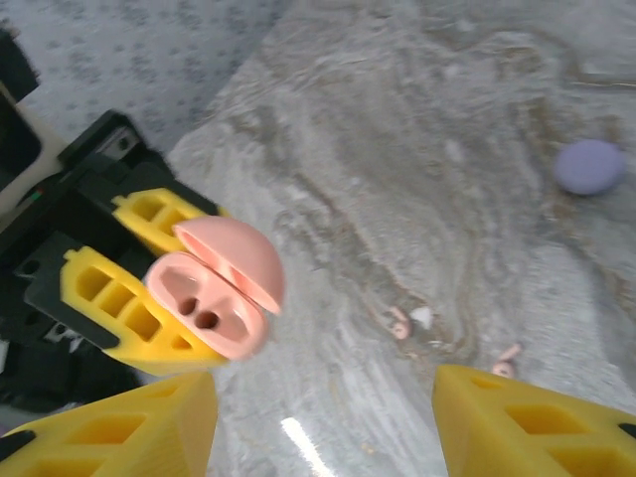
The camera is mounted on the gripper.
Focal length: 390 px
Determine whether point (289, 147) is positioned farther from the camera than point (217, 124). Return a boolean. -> false
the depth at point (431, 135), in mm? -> 433 mm
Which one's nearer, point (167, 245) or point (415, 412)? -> point (167, 245)
